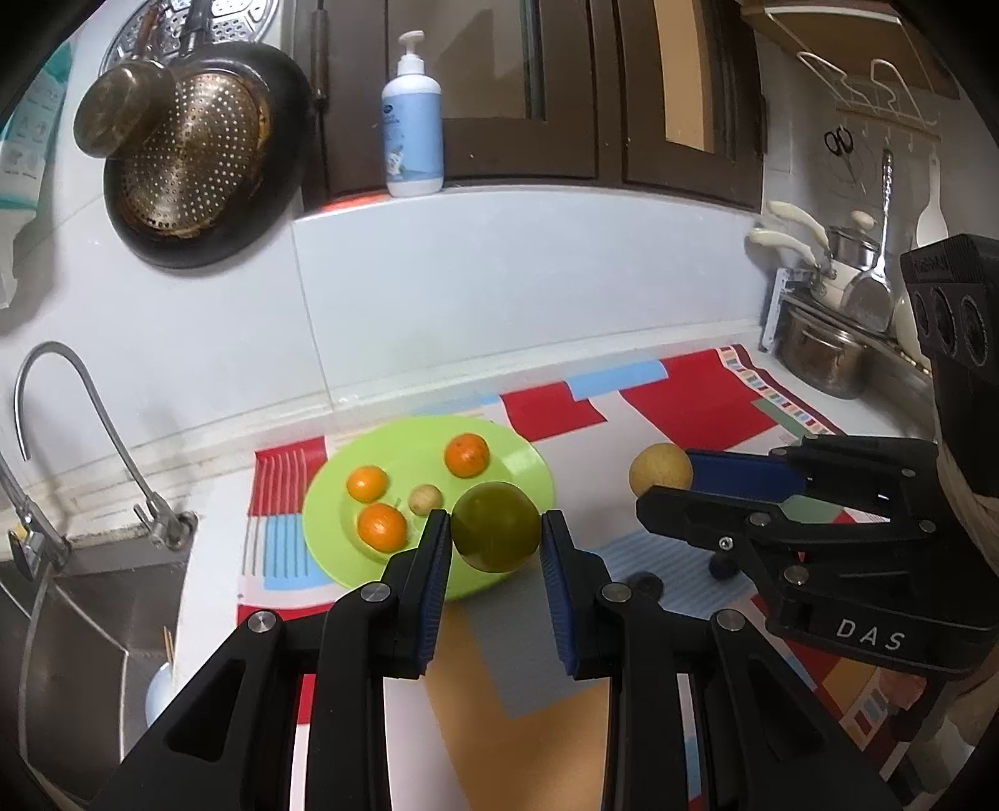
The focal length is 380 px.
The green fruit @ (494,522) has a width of 28 millimetres.
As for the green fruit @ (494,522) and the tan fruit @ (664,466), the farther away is the tan fruit.
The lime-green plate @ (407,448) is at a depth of 375 millimetres.
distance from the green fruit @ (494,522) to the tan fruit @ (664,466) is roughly 69 millimetres
